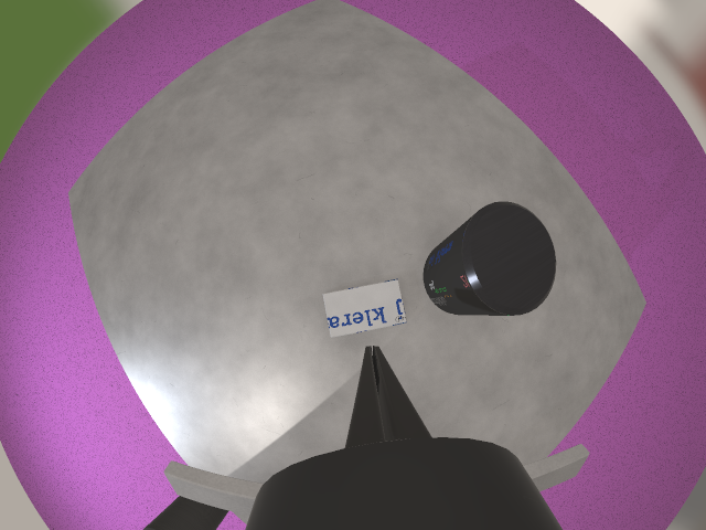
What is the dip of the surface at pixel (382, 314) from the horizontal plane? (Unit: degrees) 0 deg
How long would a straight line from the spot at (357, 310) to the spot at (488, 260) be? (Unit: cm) 13 cm
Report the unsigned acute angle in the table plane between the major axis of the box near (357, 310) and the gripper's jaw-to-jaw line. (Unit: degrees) 11 deg
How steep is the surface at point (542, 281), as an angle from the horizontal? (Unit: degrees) 0 deg
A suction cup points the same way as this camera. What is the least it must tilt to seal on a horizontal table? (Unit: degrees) 10 deg
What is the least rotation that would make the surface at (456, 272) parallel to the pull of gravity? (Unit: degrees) 0 deg
